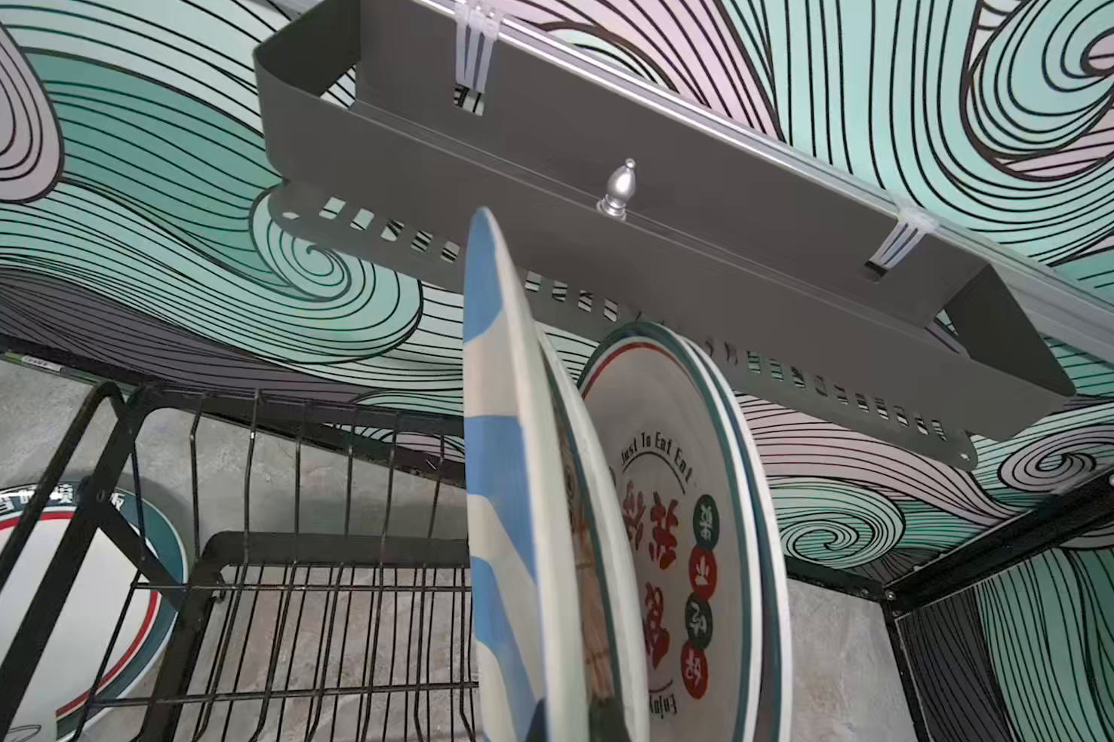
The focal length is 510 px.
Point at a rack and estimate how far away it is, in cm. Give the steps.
Position in the image: (813, 338)
Endpoints: (257, 74), (1047, 348)
Size in the image = √((1047 − 257)² + (348 − 74)²) = 836 px
Real size ≈ 38.9 cm
Distance = focal length × real size / size in the image = 510 × 38.9 / 836 = 23.7 cm
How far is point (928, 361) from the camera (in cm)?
23.4
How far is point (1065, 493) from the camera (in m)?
0.528
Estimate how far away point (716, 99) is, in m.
0.305
